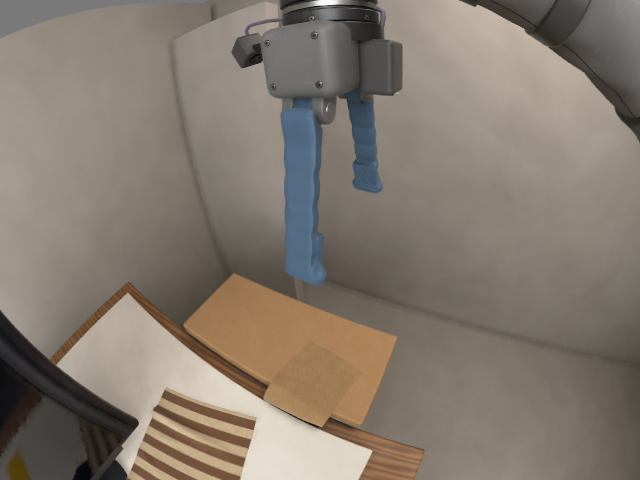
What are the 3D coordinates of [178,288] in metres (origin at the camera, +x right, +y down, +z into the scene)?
(-0.919, 0.315, 1.433)

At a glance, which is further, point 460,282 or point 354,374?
point 460,282

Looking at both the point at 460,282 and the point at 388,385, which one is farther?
the point at 460,282

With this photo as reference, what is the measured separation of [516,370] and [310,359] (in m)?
1.472

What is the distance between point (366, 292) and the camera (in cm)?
171.8

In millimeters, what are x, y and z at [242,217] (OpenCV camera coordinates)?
(-436, -127, 1364)

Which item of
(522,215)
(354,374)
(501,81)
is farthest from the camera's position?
(522,215)

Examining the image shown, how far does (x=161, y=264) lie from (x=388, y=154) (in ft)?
4.543

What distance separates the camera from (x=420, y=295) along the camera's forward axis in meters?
1.499

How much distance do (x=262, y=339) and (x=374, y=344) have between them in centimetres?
29.4

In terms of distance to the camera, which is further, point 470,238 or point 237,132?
point 470,238

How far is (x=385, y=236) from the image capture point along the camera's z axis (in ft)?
4.532

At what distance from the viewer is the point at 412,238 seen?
130.3 cm

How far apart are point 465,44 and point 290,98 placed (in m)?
1.045

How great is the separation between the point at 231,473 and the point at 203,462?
0.072 meters

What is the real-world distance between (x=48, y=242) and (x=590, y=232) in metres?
2.531

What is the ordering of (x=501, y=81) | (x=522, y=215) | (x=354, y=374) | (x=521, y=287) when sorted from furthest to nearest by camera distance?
(x=521, y=287) > (x=522, y=215) > (x=501, y=81) > (x=354, y=374)

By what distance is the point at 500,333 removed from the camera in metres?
1.333

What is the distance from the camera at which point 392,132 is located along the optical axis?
1.036m

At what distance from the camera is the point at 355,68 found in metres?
0.122

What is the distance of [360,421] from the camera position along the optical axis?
0.439 m

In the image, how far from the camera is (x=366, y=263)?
5.131 ft

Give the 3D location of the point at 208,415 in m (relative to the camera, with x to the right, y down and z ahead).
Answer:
(-0.274, 0.431, 0.469)
